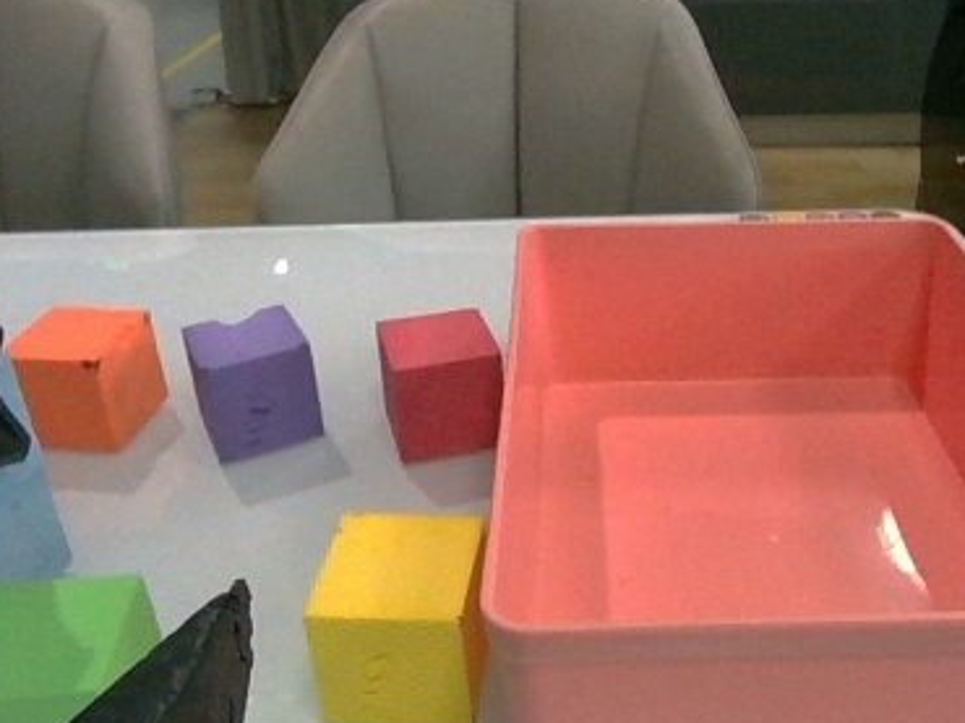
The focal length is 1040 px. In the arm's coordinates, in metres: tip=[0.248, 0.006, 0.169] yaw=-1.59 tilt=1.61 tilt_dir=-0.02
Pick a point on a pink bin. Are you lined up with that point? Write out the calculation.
Pink bin: pixel (822, 523)
Spot straight below the gripper: below the image
Offset right in the image ≈ 0.118 m
Offset up in the image ≈ 0.349 m
Image right, in the arm's axes = (cos(yaw), sin(yaw)) = (cos(-1.59), sin(-1.59)) = (-0.019, -1.000)
Image up, in the arm's axes = (-sin(yaw), cos(yaw)) = (1.000, -0.019)
Move = offset right × image right + offset up × image up = 0.118 × (-0.019, -1.000) + 0.349 × (1.000, -0.019) = (0.347, -0.125) m
Target = tip + move = (0.248, 0.006) + (0.347, -0.125) = (0.595, -0.119) m
Distance to move = √(0.347² + (-0.125)²) = 0.369 m
Lined up (within 0.02 m)? 0.369 ≥ 0.02, so no
